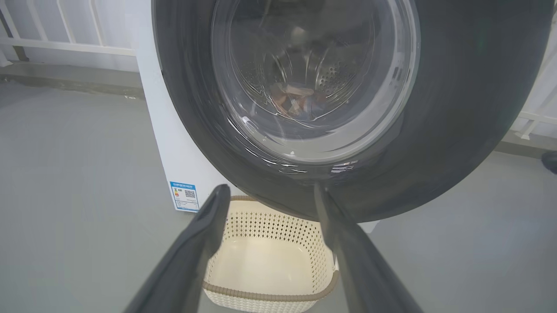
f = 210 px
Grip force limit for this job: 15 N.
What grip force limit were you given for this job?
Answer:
15 N
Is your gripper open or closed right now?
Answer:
Open
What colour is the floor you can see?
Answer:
The floor is grey.
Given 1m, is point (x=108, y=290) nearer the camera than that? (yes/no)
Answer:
yes
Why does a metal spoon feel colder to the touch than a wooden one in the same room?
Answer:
Metal conducts heat away from the skin faster than wood does.
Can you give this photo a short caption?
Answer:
Gripper near a washing machine
